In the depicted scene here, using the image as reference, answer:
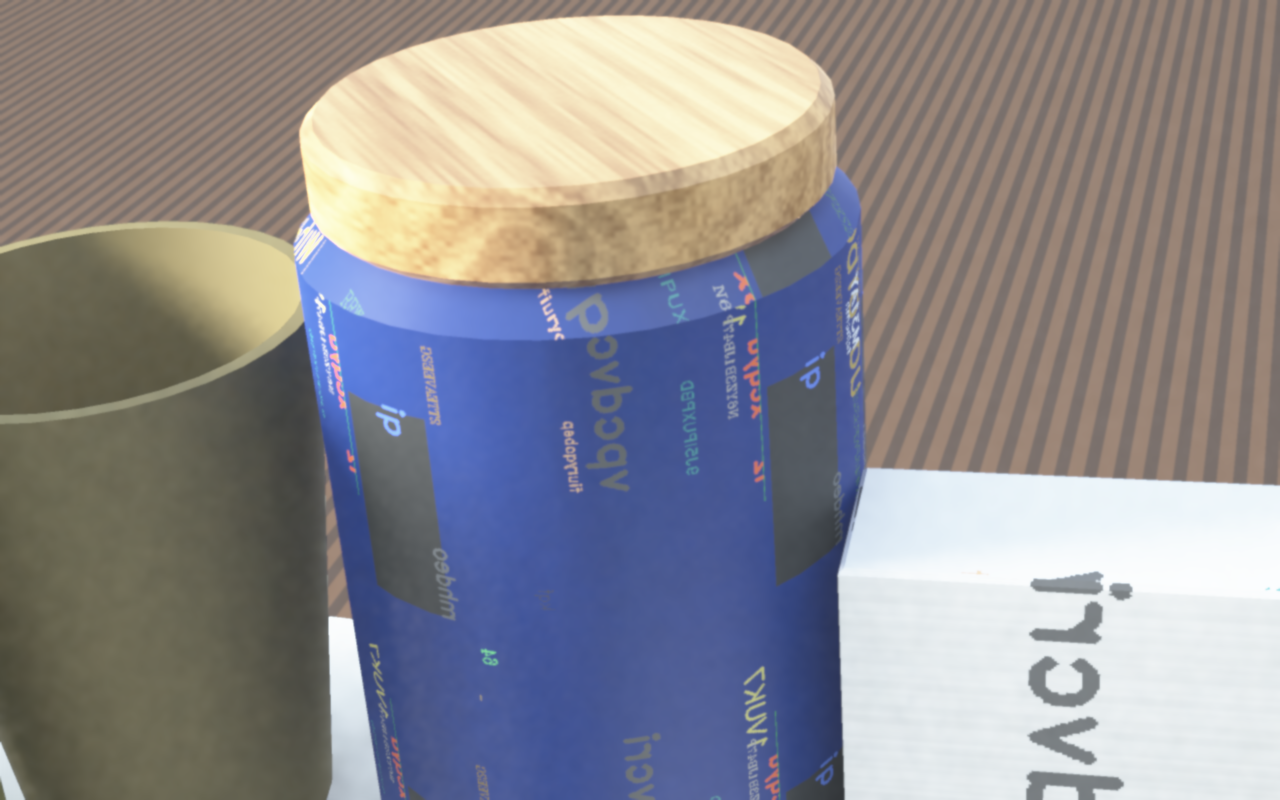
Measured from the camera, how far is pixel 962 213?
2271 mm

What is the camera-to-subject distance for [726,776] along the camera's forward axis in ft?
1.050

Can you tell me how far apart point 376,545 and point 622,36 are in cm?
9.1

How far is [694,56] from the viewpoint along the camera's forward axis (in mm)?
322

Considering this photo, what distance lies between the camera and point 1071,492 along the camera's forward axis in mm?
317

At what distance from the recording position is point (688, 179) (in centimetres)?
28.0

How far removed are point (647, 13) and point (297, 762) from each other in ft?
8.856

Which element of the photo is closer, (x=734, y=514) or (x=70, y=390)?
(x=734, y=514)

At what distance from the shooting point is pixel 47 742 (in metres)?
0.368

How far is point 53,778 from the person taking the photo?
373 millimetres

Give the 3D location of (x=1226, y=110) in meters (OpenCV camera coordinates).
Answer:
(0.705, -0.348, 2.496)

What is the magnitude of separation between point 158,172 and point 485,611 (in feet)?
7.713

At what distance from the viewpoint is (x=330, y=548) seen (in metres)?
1.732

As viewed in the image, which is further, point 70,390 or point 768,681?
point 70,390

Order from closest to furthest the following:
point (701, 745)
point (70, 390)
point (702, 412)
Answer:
point (702, 412)
point (701, 745)
point (70, 390)

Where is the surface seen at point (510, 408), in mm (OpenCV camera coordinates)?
(-18, 1, 288)

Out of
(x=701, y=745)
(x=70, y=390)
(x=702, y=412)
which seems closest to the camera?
(x=702, y=412)

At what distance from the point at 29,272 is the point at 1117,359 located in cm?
164.2

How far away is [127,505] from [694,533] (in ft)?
0.325

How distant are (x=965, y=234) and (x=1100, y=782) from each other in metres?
1.945

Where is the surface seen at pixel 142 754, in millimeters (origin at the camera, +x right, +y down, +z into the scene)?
(-88, 63, 366)

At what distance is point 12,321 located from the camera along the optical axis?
1.292 feet

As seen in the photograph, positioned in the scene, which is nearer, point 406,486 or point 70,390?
point 406,486
